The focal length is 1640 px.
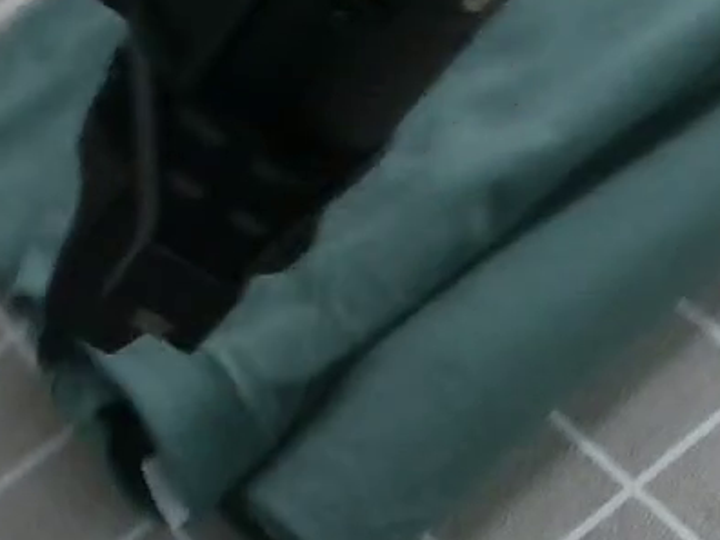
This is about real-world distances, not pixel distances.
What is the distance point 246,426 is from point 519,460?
0.076 meters

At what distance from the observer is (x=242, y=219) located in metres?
0.318

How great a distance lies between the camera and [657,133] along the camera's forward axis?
442mm

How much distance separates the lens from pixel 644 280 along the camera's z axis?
427 millimetres

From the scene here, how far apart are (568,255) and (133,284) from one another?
0.427 ft

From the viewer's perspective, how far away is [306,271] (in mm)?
428

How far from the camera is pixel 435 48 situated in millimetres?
302

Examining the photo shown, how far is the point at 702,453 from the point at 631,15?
118mm

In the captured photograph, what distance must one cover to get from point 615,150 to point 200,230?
0.158 metres

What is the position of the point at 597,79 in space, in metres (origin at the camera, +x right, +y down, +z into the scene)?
(0.061, -0.050, 0.437)

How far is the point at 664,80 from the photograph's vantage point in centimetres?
43.5

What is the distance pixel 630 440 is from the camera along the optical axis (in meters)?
0.430

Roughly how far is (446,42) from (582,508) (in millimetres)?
161

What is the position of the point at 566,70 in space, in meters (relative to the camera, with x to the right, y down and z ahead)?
(0.054, -0.053, 0.444)

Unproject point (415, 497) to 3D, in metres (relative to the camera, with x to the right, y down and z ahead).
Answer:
(0.013, 0.055, 0.396)

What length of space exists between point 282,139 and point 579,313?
13.2 cm

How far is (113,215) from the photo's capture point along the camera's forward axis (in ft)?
1.083

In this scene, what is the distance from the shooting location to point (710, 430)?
430mm
